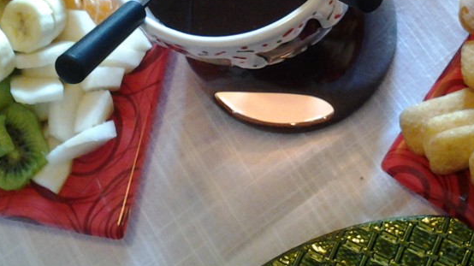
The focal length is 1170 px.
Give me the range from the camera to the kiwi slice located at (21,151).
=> 71.9 centimeters
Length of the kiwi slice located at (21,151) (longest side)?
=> 5.1 centimeters
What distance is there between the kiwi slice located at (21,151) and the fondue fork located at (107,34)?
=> 16.3 centimeters
